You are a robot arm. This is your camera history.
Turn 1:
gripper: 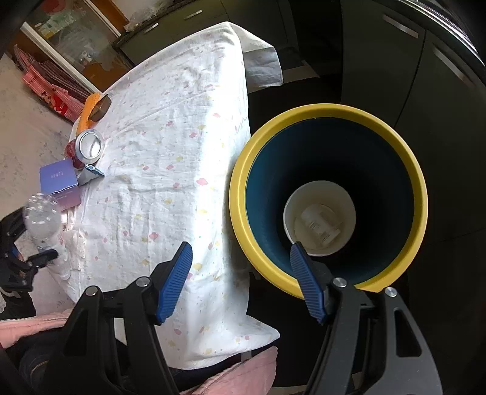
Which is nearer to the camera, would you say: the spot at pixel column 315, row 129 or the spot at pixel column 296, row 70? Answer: the spot at pixel column 315, row 129
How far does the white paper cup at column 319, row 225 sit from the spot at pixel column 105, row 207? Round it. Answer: 36 centimetres
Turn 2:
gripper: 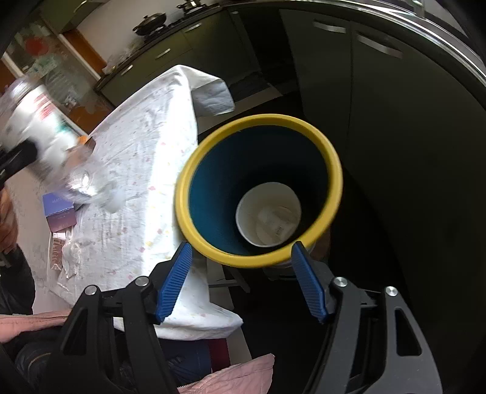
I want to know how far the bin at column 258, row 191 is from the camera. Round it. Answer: 39 centimetres
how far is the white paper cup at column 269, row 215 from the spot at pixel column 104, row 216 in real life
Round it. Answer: 33 centimetres
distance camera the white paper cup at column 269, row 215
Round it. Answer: 40 centimetres
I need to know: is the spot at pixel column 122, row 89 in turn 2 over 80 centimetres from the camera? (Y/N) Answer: Y
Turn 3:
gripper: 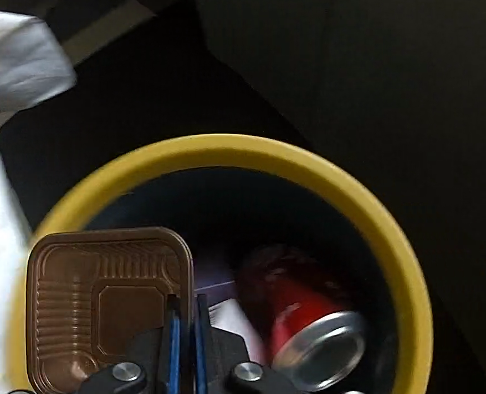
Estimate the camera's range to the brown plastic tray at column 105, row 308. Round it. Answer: 12 centimetres
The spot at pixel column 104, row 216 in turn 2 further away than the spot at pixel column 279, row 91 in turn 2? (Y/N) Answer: N
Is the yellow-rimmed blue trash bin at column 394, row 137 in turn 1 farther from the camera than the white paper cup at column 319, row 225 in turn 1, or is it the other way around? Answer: the white paper cup
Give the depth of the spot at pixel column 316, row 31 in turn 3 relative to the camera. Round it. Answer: 51 centimetres
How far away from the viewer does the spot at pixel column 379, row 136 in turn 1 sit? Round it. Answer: 18 centimetres
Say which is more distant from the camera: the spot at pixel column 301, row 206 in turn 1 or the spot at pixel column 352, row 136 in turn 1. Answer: the spot at pixel column 301, row 206 in turn 1
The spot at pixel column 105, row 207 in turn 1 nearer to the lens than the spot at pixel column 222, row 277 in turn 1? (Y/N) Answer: N
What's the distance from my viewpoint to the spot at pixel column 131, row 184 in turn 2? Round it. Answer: 26 centimetres
